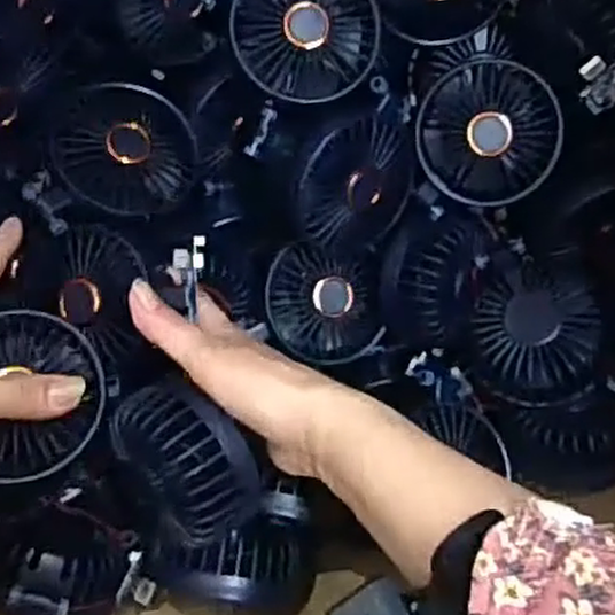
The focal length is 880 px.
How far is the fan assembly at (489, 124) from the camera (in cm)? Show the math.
Edge pixels: (490, 58), (491, 208)
Physical size ~ 8.9 cm
Size in pixels = sqrt((491 - 490)**2 + (208 - 58)**2) = 150 px
Distance from the camera = focal length * physical size / size in pixels = 880 * 8.9 / 150 = 52.2 cm
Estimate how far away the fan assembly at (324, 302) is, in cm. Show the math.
Edge pixels: (316, 244), (316, 366)
Physical size ~ 7.7 cm
Size in pixels = 366 - 244 = 122 px
Distance from the camera = focal length * physical size / size in pixels = 880 * 7.7 / 122 = 55.5 cm
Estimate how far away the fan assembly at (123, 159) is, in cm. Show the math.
Edge pixels: (49, 150), (196, 150)
Physical size ~ 8.8 cm
Size in pixels = 196 - 49 = 147 px
Distance from the camera = focal length * physical size / size in pixels = 880 * 8.8 / 147 = 52.7 cm
